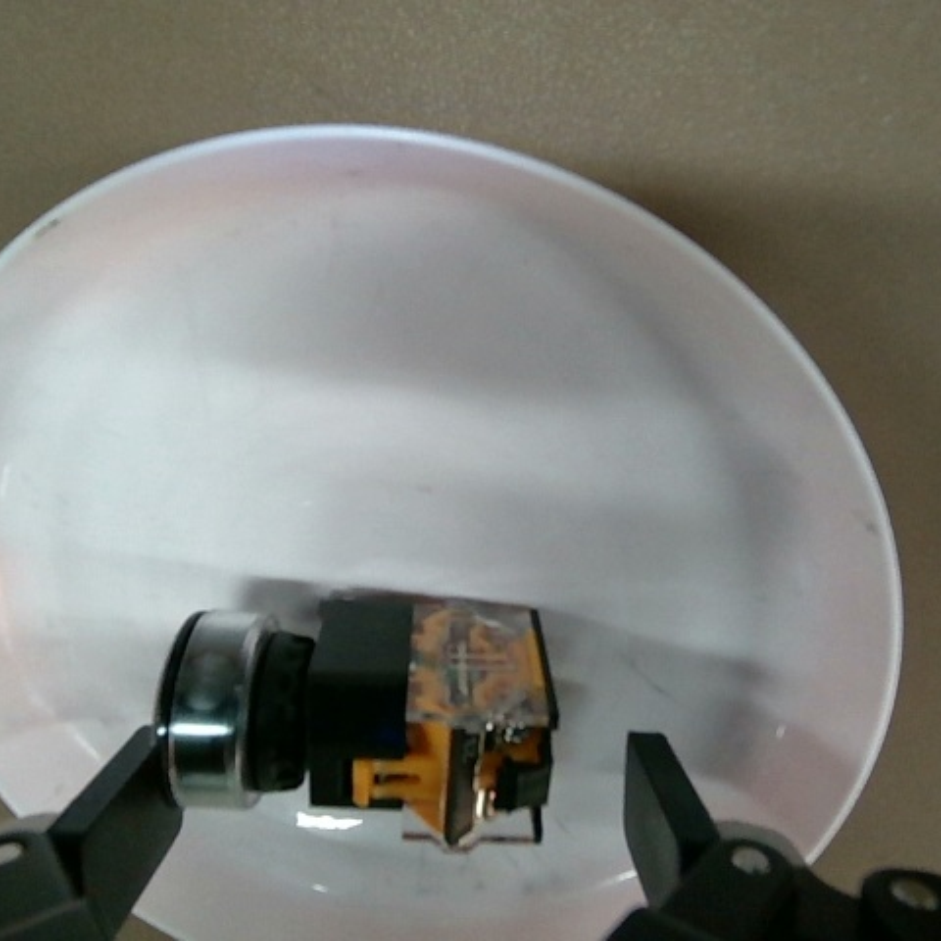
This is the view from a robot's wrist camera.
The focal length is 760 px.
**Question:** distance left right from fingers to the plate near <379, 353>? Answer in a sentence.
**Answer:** The sideways correction needed to align the end effector with the plate near <379, 353> is 0.4 centimeters left.

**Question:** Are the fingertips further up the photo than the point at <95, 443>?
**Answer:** No.

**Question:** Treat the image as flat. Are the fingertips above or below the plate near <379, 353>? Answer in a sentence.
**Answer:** The fingertips appear below the plate near <379, 353> in the image.

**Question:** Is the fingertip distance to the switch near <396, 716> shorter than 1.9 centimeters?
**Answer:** No.

